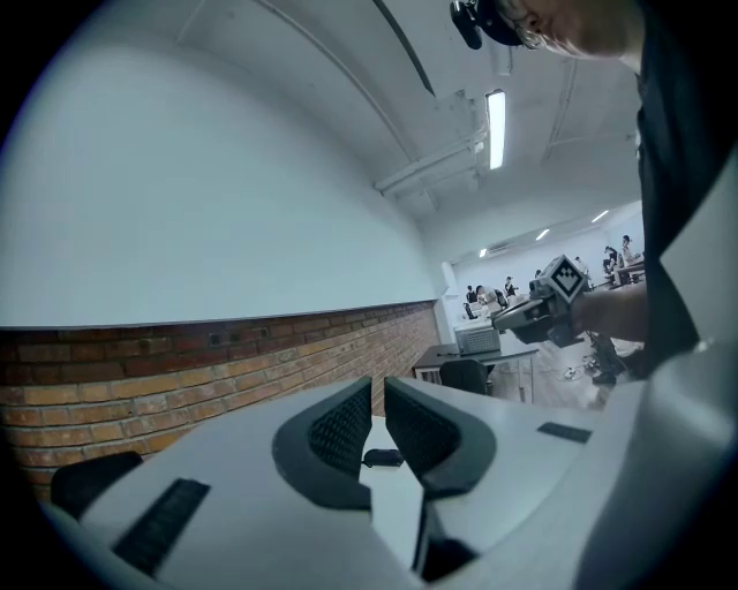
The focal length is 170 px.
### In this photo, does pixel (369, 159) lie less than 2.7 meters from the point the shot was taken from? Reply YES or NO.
YES

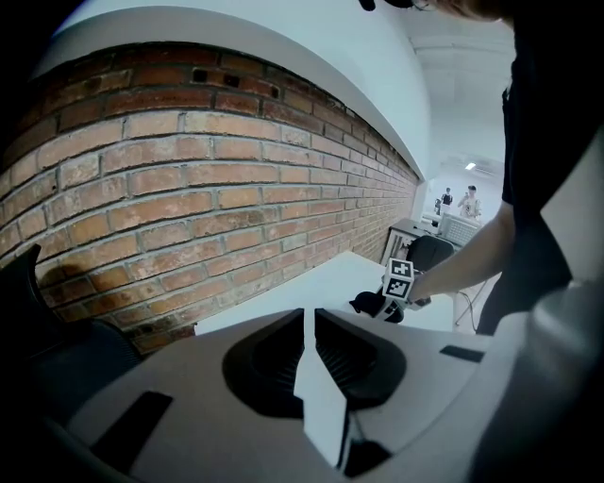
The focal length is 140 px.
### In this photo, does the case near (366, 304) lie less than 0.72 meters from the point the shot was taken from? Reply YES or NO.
YES

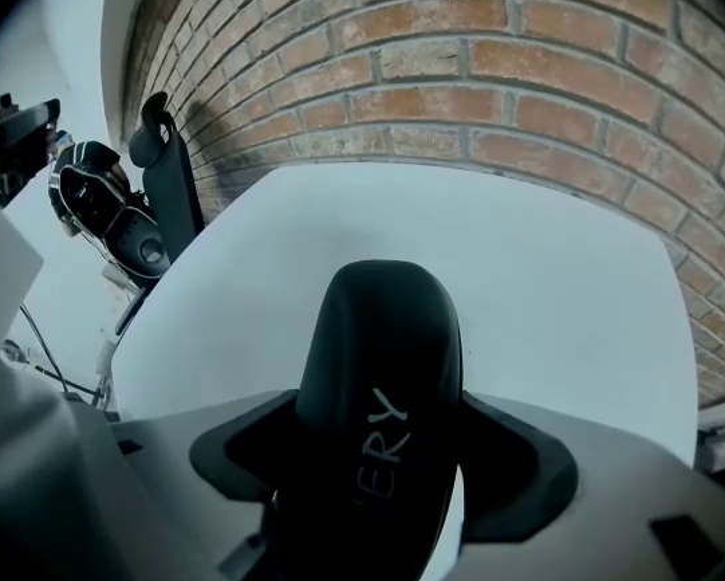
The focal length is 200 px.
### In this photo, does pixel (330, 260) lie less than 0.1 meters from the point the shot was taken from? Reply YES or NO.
NO

